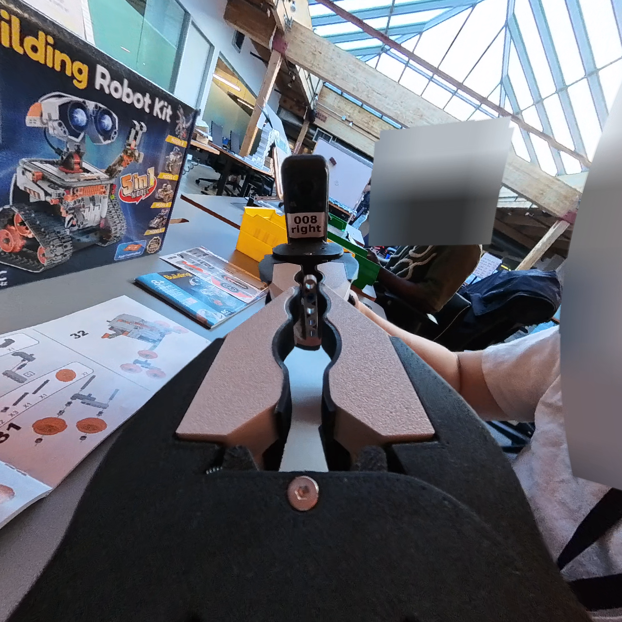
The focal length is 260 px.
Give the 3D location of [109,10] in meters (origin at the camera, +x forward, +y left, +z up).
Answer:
(3.445, 2.662, 3.971)

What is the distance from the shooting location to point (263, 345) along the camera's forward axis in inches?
3.63

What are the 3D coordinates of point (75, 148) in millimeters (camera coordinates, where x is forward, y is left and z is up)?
(240, 217, 149)

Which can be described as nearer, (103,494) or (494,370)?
(103,494)

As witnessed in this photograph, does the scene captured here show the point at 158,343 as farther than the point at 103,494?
Yes

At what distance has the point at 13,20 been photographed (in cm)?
17.0

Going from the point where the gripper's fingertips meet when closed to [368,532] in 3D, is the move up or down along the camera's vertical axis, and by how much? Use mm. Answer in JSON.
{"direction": "down", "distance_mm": 52}

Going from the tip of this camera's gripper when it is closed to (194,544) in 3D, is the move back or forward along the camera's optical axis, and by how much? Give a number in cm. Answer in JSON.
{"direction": "back", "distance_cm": 10.9}

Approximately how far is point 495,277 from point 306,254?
4.661 ft

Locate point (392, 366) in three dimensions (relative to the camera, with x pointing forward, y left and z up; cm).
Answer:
(8.3, -2.6, -1.8)

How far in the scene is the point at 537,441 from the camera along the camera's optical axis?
0.287 m

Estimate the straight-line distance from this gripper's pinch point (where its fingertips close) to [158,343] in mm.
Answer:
212

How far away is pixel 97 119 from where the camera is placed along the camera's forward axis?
24.5 cm

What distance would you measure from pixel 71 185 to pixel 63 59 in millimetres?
98

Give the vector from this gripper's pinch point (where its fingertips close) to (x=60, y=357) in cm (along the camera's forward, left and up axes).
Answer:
(6.2, 20.5, -5.3)

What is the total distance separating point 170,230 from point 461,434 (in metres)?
0.622

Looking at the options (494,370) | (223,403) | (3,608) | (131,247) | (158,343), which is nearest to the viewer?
(223,403)

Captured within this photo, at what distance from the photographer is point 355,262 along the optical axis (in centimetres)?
24.3

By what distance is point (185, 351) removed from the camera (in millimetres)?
289

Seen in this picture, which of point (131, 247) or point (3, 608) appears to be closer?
point (3, 608)

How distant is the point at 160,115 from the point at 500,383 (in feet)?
1.752

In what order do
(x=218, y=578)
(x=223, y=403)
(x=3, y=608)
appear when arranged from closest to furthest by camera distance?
(x=218, y=578) → (x=223, y=403) → (x=3, y=608)

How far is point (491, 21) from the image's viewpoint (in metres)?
4.665

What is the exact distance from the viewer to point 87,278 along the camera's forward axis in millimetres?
313

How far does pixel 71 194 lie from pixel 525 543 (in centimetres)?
38.0

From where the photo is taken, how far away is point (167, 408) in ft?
0.232

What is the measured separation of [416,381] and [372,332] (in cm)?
2.5
